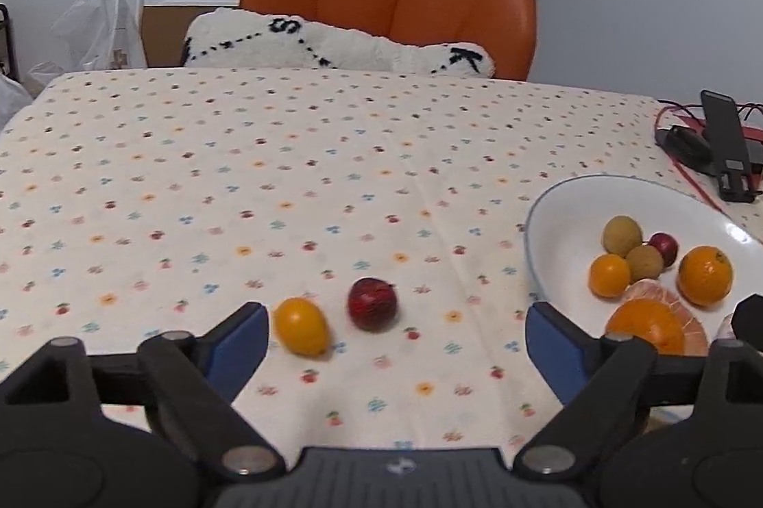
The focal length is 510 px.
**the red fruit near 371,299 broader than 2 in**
nope

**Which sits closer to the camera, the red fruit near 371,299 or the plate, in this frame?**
the red fruit

